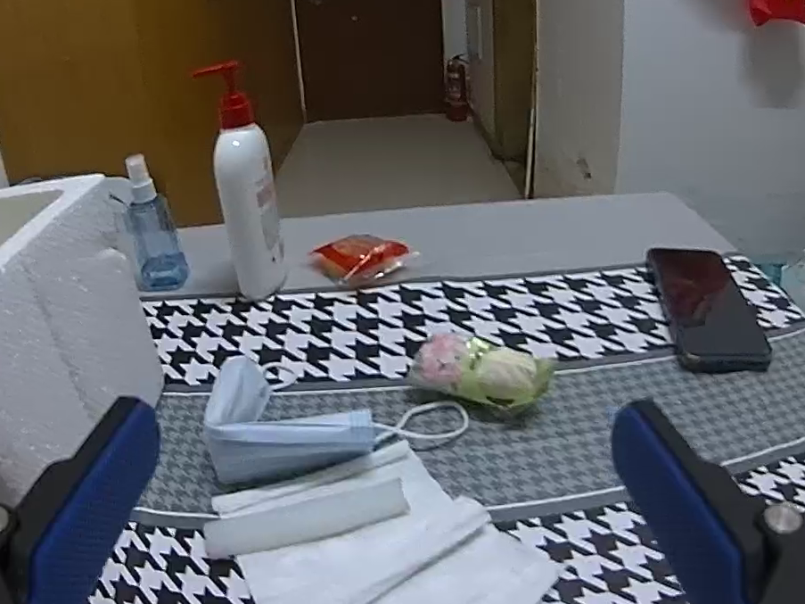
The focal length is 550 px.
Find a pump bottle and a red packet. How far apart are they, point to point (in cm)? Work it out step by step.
Pump bottle: pixel (250, 201), depth ≈ 43.0 cm
Red packet: pixel (362, 256), depth ≈ 47.8 cm
Difference in the image plane ≈ 9.9 cm
Depth difference = 47.8 − 43.0 = 4.8 cm
Total distance = √(difference in the image plane² + depth difference²) = √(9.9² + 4.8²) = 11.0 cm
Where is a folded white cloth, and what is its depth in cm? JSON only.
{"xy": [384, 575], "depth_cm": 23.0}
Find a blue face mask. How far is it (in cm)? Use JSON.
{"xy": [277, 433], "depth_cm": 26.8}
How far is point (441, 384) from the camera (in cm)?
32.7
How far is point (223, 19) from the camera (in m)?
2.089
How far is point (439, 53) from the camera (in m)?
3.764
